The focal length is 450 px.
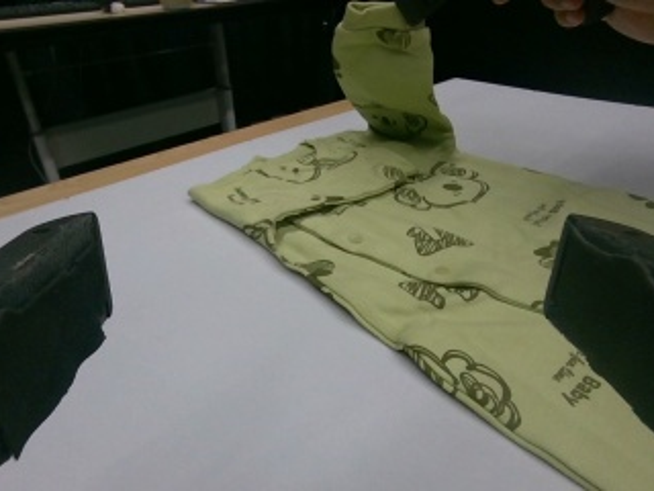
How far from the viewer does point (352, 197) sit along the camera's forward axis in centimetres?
35.2

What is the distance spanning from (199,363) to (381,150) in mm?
284

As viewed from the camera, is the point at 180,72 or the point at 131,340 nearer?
the point at 131,340

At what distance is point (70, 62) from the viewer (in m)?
1.444

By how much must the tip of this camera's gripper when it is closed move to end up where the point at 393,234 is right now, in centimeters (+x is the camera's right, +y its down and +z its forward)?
(4.3, -1.0, 19.4)

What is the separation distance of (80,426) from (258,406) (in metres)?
0.078

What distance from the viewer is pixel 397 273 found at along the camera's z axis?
27.4 centimetres

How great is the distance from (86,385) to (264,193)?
7.76 inches

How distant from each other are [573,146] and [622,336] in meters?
0.442

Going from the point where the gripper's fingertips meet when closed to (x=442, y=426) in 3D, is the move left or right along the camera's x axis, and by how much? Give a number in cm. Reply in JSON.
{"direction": "right", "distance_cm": 4.6}

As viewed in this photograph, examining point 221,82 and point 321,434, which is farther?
point 221,82

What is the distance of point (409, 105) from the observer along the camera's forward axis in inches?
16.22

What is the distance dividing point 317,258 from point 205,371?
0.105 metres

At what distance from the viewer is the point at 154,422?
187 mm

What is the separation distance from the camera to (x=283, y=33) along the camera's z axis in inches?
73.43

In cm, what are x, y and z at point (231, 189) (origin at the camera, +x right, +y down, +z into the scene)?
(-8.0, -4.7, 37.0)

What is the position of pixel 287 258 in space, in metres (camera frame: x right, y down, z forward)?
(-0.026, 0.009, 0.286)

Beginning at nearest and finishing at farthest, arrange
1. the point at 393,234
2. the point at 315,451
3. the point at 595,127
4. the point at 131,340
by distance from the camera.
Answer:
1. the point at 315,451
2. the point at 131,340
3. the point at 393,234
4. the point at 595,127

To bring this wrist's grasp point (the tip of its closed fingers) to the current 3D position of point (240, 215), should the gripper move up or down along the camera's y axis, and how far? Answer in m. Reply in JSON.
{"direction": "up", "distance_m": 0.024}

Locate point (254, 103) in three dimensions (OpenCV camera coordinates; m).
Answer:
(-0.323, -0.627, 1.939)

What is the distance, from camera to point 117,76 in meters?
1.582

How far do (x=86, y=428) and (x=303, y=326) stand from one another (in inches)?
4.41

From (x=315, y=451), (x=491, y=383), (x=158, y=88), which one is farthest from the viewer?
(x=158, y=88)

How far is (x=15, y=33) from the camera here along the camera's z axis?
41.19 inches

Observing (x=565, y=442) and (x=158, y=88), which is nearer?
(x=565, y=442)

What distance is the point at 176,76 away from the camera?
1.734m

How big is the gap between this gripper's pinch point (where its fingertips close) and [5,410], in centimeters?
7.4
